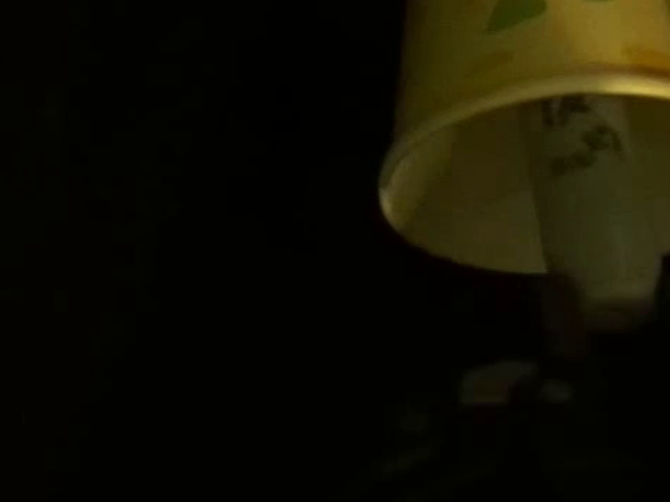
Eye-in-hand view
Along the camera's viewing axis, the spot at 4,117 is 20.4 centimeters out.
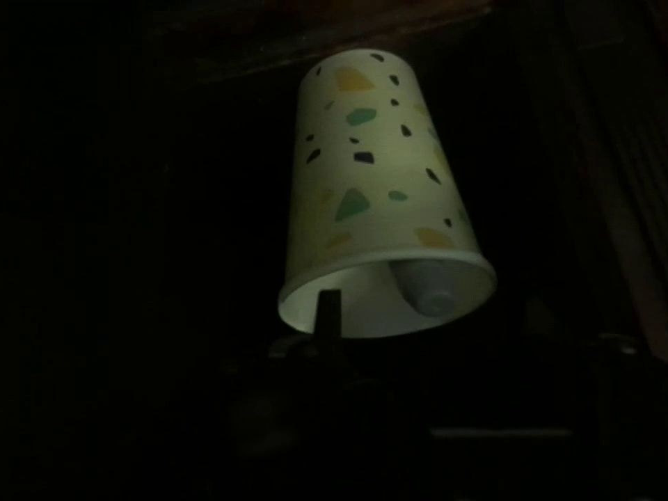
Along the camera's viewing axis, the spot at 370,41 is 22.8 centimeters out.
